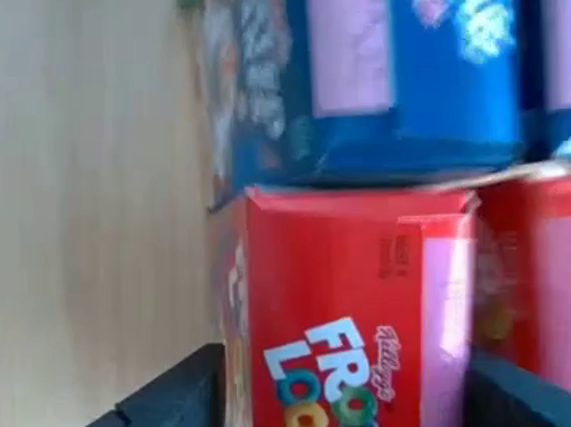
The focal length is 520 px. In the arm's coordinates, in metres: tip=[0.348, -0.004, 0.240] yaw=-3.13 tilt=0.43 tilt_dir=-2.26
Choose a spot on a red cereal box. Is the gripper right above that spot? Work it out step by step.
Red cereal box: pixel (344, 261)
Going straight down, the gripper lands at: (346, 364)
Offset right in the picture: about -0.010 m
Offset up in the picture: about 0.022 m
Picture right, in the arm's axes = (cos(yaw), sin(yaw)) = (cos(-3.13), sin(-3.13)) = (-1.000, -0.012)
Picture up, in the arm's axes = (-sin(yaw), cos(yaw)) = (0.012, -1.000)
Move = offset right * picture right + offset up * picture up = -0.010 * (-1.000, -0.012) + 0.022 * (0.012, -1.000) = (0.010, -0.022) m
Target = tip + move = (0.348, -0.004) + (0.010, -0.022) = (0.358, -0.026) m
Length of the move = sqrt(0.010^2 + (-0.022)^2) = 0.024 m
Lined up (within 0.02 m)? 0.024 >= 0.02, so no
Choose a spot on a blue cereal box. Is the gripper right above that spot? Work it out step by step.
Blue cereal box: pixel (362, 74)
Going straight down, the gripper lands at: (346, 364)
Offset right in the picture: about -0.005 m (measured in the arm's xy plane; from this camera angle, the point appears right of the landing spot)
Offset up in the picture: about 0.053 m
Picture right, in the arm's axes = (cos(yaw), sin(yaw)) = (cos(-3.13), sin(-3.13)) = (-1.000, -0.012)
Picture up, in the arm's axes = (-sin(yaw), cos(yaw)) = (0.012, -1.000)
Move = offset right * picture right + offset up * picture up = -0.005 * (-1.000, -0.012) + 0.053 * (0.012, -1.000) = (0.006, -0.053) m
Target = tip + move = (0.348, -0.004) + (0.006, -0.053) = (0.354, -0.057) m
Length of the move = sqrt(0.006^2 + (-0.053)^2) = 0.053 m
Lined up (within 0.02 m)? 0.053 >= 0.02, so no
